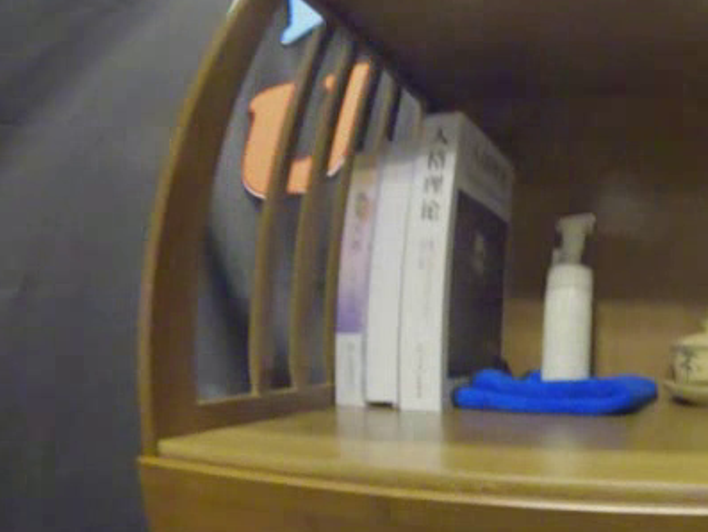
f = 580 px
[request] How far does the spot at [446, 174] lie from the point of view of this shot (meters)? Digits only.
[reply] 0.454
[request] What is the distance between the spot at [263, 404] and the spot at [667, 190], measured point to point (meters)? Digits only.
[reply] 0.434
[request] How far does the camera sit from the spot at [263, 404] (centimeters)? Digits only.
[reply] 39.9
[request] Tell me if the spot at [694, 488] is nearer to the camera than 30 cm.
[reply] yes
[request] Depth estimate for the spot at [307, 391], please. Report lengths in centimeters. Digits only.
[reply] 45.1
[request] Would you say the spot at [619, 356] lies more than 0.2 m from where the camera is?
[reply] yes
